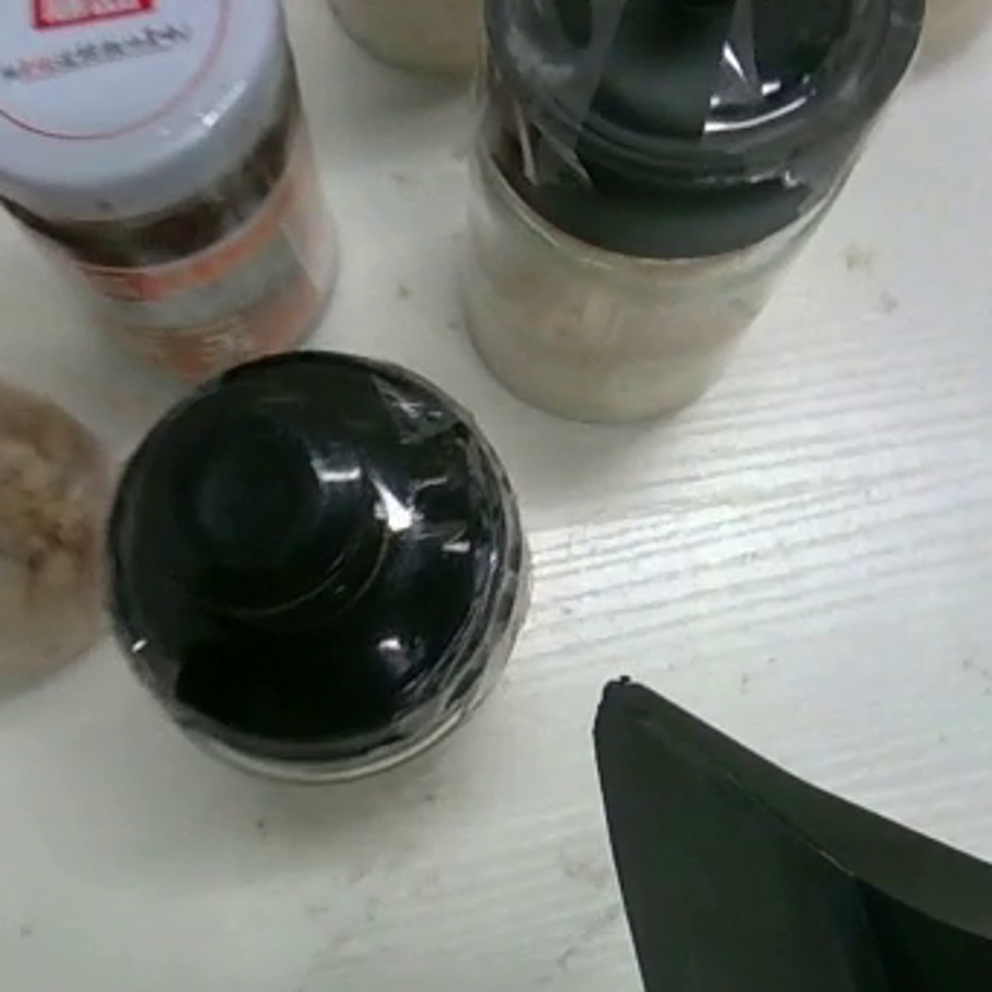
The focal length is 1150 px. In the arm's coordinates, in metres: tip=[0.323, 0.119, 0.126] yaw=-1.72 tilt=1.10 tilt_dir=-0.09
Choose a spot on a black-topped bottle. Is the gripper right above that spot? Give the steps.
Black-topped bottle: at (317, 552)
Going straight down, the gripper lands at: (288, 717)
Error right in the picture ~ 0.009 m
Error up in the picture ~ 0.014 m
Picture right, in the arm's axes = (cos(yaw), sin(yaw)) = (cos(-1.72), sin(-1.72)) = (-0.149, -0.989)
Picture up, in the arm's axes = (-sin(yaw), cos(yaw)) = (0.989, -0.149)
Move = error right * picture right + error up * picture up = 0.009 * (-0.149, -0.989) + 0.014 * (0.989, -0.149) = (0.013, -0.011) m
New position = tip + move = (0.323, 0.119) + (0.013, -0.011) = (0.336, 0.108) m
Distance to move = sqrt(0.013**2 + (-0.011)**2) = 0.017 m
Lined up (within 0.02 m)? 0.017 < 0.02, so yes
